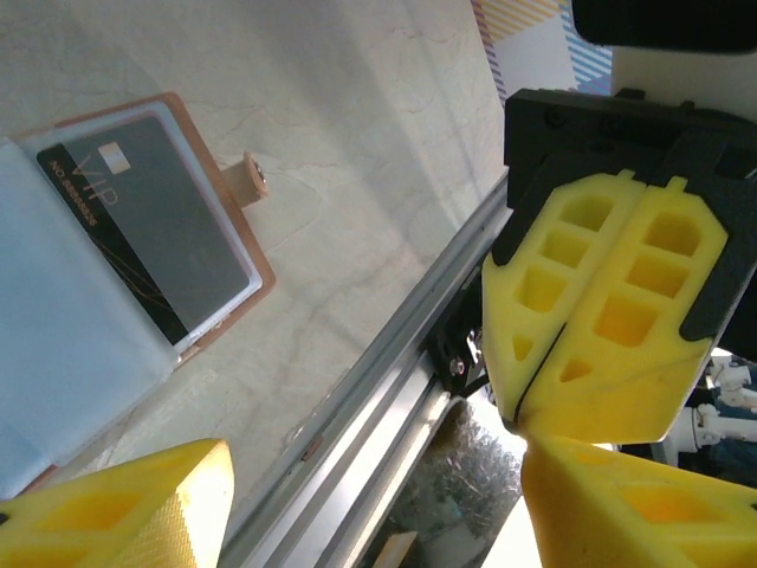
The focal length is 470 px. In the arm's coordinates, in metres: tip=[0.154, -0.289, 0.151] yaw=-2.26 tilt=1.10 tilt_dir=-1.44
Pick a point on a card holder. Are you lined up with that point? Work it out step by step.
Card holder: at (225, 255)
Where the gripper would land, going straight down: (103, 439)
Gap right in the picture ≈ 0.046 m
Gap up in the picture ≈ 0.081 m
Picture right, in the arm's axes = (cos(yaw), sin(yaw)) = (cos(-2.26), sin(-2.26)) = (-0.636, -0.772)
Picture up, in the arm's axes = (-sin(yaw), cos(yaw)) = (0.772, -0.636)
Move = gap right × picture right + gap up × picture up = 0.046 × (-0.636, -0.772) + 0.081 × (0.772, -0.636) = (0.033, -0.087) m
Goal = tip + move = (0.154, -0.289) + (0.033, -0.087) = (0.187, -0.376) m
Distance to move = √(0.033² + (-0.087)²) = 0.093 m
Lined up (within 0.02 m)? 0.093 ≥ 0.02, so no
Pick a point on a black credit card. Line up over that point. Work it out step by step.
Black credit card: at (154, 219)
Where the gripper would land, going straight down: (103, 439)
Gap right in the picture ≈ 0.009 m
Gap up in the picture ≈ 0.087 m
Picture right, in the arm's axes = (cos(yaw), sin(yaw)) = (cos(-2.26), sin(-2.26)) = (-0.636, -0.772)
Picture up, in the arm's axes = (-sin(yaw), cos(yaw)) = (0.772, -0.636)
Move = gap right × picture right + gap up × picture up = 0.009 × (-0.636, -0.772) + 0.087 × (0.772, -0.636) = (0.061, -0.062) m
Goal = tip + move = (0.154, -0.289) + (0.061, -0.062) = (0.215, -0.351) m
Distance to move = √(0.061² + (-0.062)²) = 0.087 m
Lined up before moving (within 0.02 m)? 0.087 ≥ 0.02, so no
